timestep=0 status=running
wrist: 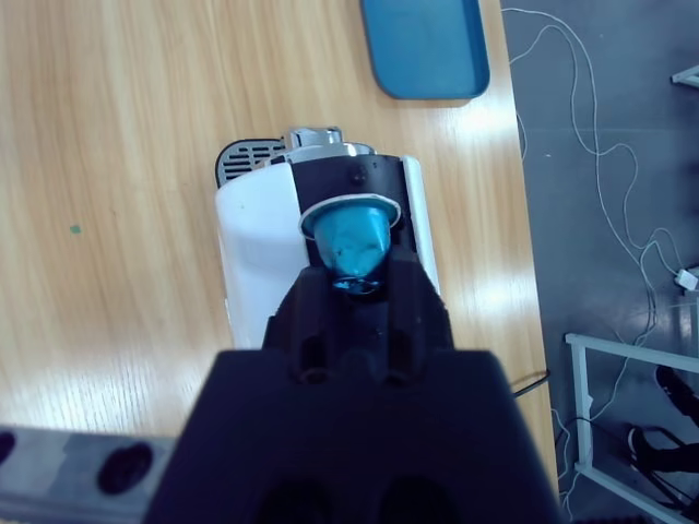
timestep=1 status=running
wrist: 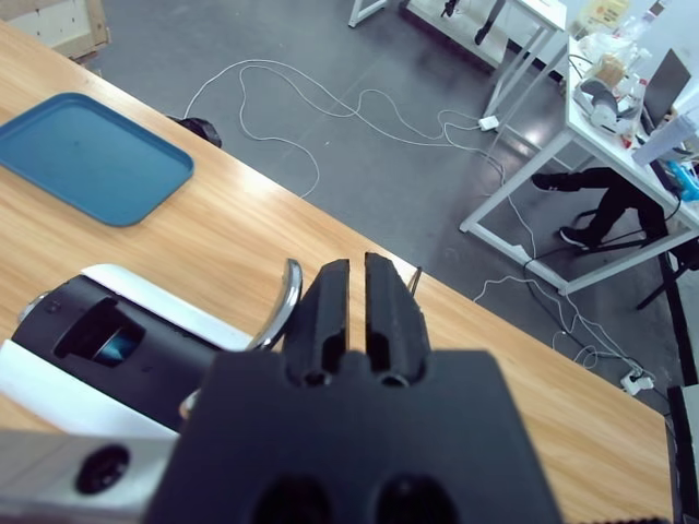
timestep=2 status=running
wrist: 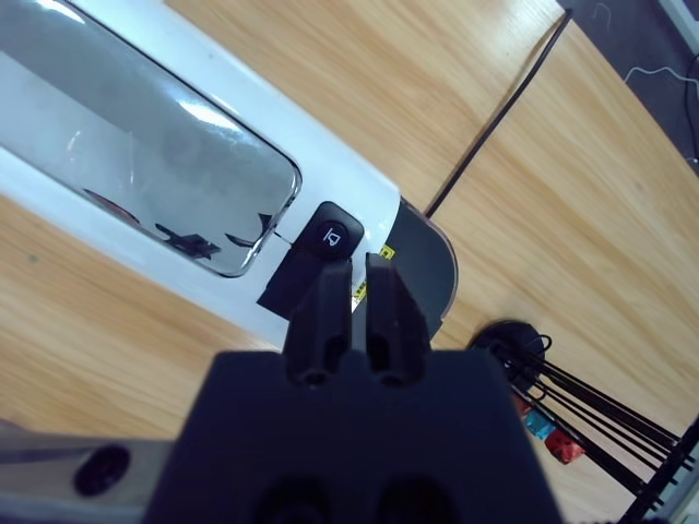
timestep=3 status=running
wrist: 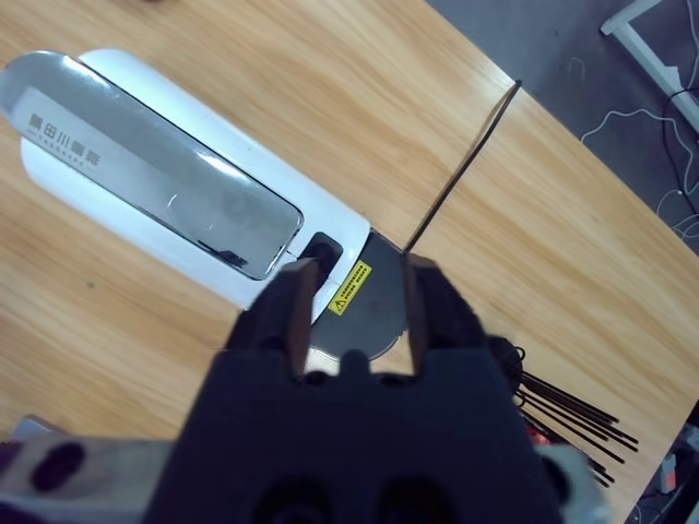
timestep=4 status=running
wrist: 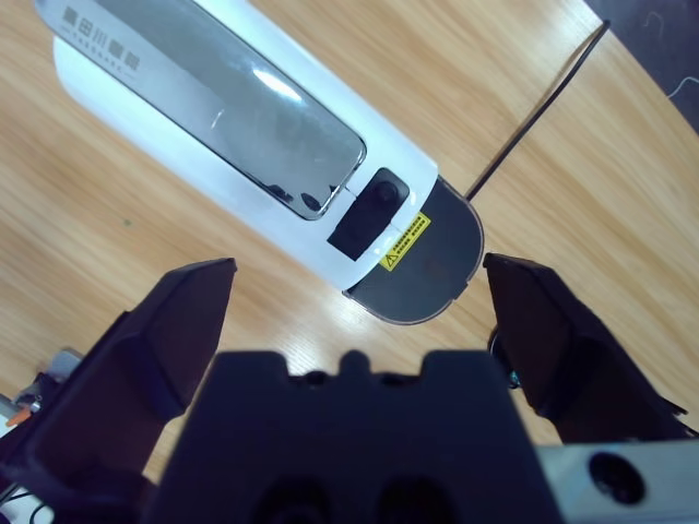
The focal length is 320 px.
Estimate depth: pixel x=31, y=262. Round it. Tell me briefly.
It's 36 cm away.
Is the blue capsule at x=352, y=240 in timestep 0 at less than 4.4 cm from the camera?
No
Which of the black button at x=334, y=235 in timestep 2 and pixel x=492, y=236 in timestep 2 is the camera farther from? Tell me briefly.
Looks like pixel x=492, y=236 in timestep 2.
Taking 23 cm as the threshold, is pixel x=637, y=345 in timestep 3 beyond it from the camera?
Yes
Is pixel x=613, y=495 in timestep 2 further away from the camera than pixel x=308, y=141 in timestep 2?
Yes
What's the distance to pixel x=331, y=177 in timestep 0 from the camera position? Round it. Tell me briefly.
Approximately 12 cm.
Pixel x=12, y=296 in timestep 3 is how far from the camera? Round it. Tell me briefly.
Roughly 35 cm from the viewpoint.
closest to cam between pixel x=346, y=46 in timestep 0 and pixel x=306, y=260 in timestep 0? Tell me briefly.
Pixel x=306, y=260 in timestep 0.
